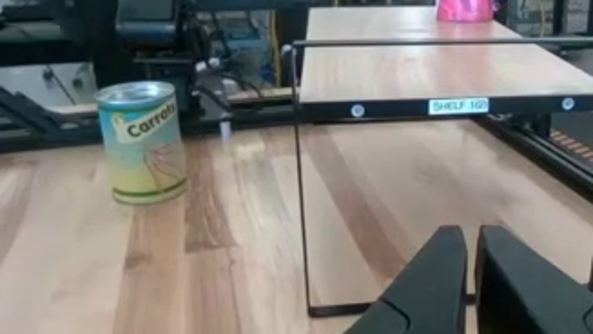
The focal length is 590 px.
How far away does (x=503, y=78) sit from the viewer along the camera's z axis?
0.374 metres

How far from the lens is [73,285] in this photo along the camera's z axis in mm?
463

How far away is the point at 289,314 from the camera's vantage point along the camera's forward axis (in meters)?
0.404

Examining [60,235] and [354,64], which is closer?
[354,64]

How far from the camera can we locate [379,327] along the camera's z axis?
0.216 ft

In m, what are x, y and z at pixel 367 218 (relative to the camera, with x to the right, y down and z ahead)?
(0.064, 0.045, 0.522)

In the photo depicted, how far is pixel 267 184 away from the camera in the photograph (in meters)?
0.605

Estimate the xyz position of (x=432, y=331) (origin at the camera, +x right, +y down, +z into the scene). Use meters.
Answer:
(0.015, 0.018, 0.064)

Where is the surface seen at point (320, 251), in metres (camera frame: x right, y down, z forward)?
(0.021, 0.066, 0.476)

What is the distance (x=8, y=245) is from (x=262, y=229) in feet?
0.653

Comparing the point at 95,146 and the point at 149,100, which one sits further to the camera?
the point at 95,146

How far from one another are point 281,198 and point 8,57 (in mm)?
747

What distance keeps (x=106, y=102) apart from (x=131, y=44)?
0.537 ft

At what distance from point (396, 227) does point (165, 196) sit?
0.740 feet

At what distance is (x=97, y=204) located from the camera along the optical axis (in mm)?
590

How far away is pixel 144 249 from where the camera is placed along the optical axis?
50.5cm

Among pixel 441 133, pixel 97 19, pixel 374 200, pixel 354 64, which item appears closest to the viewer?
pixel 354 64

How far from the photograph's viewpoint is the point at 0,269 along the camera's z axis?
19.49 inches

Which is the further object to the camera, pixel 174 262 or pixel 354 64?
pixel 174 262

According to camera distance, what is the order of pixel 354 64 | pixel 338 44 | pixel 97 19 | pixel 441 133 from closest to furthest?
pixel 354 64, pixel 338 44, pixel 97 19, pixel 441 133

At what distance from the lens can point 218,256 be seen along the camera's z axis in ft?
1.590

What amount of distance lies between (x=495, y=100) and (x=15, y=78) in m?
1.040

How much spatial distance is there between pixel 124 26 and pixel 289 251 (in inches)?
13.75
